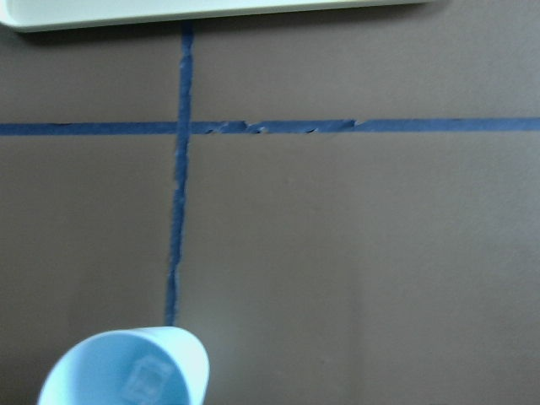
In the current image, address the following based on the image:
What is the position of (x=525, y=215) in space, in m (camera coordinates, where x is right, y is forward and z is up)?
(0.180, 0.275, -0.010)

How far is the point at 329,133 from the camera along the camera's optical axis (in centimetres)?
29.0

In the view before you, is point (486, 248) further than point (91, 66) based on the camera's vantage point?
No

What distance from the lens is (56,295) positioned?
280 mm

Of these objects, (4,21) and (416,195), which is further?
(4,21)

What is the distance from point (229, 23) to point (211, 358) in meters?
0.251

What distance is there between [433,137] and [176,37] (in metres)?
0.211

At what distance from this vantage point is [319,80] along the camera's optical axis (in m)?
0.297

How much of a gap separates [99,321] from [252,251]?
11.9 cm

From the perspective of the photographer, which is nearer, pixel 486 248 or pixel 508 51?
pixel 486 248

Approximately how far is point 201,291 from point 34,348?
0.409 feet

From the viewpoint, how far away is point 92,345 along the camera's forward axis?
0.670 ft

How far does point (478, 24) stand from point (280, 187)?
7.81 inches

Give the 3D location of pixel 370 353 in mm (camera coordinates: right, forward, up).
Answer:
(68, 265, -103)

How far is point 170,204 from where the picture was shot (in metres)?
0.287

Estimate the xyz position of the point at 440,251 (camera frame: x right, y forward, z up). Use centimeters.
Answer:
(11.9, 27.4, -3.6)

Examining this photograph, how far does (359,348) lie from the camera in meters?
0.266

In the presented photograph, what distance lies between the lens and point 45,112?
0.302 metres

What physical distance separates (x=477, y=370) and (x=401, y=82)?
0.689 ft

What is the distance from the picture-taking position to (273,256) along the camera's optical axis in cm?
27.8

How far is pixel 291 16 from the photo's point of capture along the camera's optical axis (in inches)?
12.03
